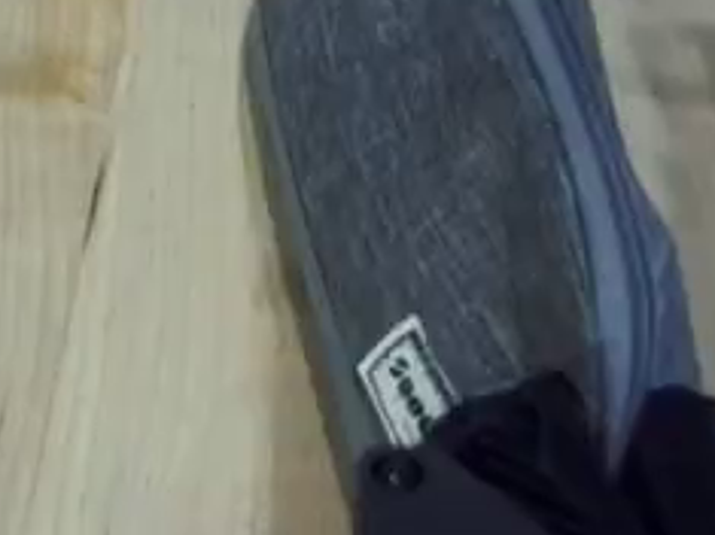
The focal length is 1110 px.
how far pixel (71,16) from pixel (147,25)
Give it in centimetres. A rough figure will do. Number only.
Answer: 2
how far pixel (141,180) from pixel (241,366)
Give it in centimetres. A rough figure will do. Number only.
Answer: 6
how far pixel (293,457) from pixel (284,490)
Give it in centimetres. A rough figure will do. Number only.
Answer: 1
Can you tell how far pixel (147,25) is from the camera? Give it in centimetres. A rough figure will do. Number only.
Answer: 34
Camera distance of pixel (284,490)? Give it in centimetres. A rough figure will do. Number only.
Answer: 26
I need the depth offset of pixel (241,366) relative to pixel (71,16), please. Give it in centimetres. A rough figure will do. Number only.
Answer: -6
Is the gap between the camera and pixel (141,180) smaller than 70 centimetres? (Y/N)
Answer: Y
